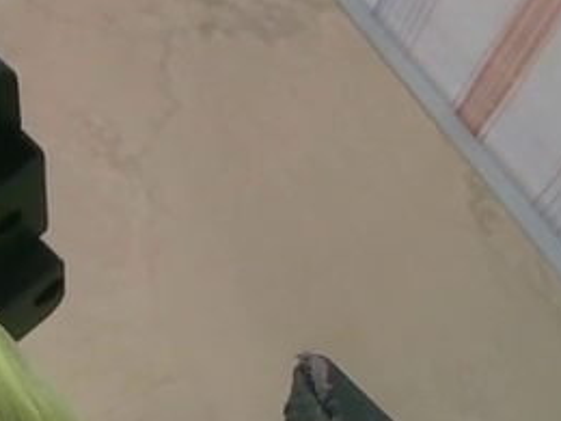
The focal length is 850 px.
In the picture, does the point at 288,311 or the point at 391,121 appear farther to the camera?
the point at 391,121

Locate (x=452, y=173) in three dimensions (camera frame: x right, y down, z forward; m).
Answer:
(0.126, -0.030, 0.677)

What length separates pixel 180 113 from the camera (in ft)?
2.116

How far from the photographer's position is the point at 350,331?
1.874 ft

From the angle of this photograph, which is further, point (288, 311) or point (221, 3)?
point (221, 3)

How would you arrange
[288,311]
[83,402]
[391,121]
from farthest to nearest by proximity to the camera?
[391,121] > [288,311] > [83,402]

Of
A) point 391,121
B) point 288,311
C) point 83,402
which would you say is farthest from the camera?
point 391,121

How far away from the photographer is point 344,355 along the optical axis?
22.06 inches

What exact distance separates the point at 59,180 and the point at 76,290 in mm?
88

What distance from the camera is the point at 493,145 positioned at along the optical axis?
72.6 cm

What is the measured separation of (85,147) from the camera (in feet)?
1.974

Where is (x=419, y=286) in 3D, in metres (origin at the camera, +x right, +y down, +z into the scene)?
(0.091, 0.049, 0.608)

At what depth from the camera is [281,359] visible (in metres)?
0.546

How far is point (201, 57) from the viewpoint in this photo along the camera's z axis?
686 millimetres

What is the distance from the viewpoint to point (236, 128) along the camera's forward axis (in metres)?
0.651

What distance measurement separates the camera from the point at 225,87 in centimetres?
67.3

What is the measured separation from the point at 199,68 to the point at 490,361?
29.9 cm

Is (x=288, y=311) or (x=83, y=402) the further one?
(x=288, y=311)

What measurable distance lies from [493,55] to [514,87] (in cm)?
3.1

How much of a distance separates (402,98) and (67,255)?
12.39 inches

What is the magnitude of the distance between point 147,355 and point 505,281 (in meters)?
0.258

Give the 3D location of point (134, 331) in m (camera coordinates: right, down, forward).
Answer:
(-0.090, 0.074, 0.530)
